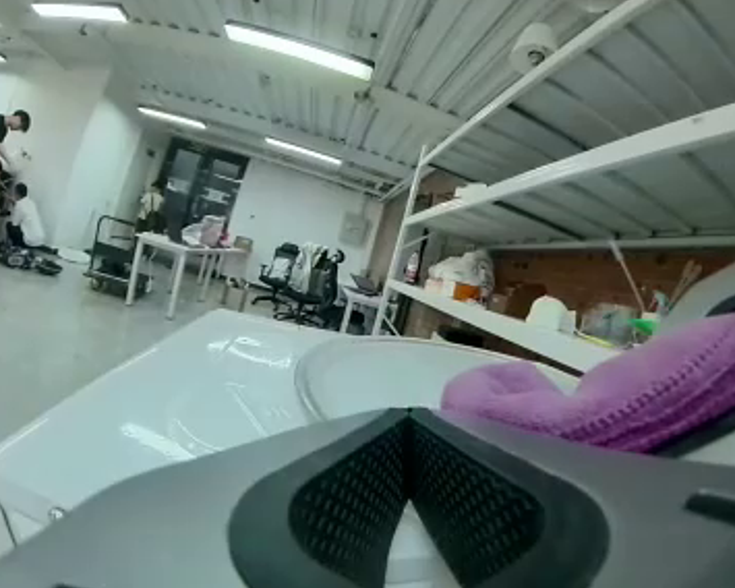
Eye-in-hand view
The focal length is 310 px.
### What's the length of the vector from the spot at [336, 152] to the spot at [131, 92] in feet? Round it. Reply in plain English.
Between the spot at [336, 152] and the spot at [131, 92], the distance is 12 feet.

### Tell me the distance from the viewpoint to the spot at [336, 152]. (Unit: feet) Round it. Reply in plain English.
Looking through the camera, the spot at [336, 152] is about 15 feet away.

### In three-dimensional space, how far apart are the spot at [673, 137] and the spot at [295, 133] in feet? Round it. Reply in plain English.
A straight line from the spot at [673, 137] to the spot at [295, 133] would be 17 feet long.

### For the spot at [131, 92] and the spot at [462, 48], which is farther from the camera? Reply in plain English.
Between the spot at [131, 92] and the spot at [462, 48], the more distant from the lens is the spot at [131, 92].

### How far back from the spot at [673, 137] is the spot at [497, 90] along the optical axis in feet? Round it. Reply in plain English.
The depth of the spot at [497, 90] exceeds that of the spot at [673, 137] by 6 feet.

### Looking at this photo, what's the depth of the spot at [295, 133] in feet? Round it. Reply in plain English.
Looking through the camera, the spot at [295, 133] is about 15 feet away.

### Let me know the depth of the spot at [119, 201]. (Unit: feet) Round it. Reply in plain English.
The spot at [119, 201] is at a depth of 15 feet.

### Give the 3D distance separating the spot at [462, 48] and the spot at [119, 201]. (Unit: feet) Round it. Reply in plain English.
A string stretched from the spot at [462, 48] to the spot at [119, 201] would measure 19 feet.

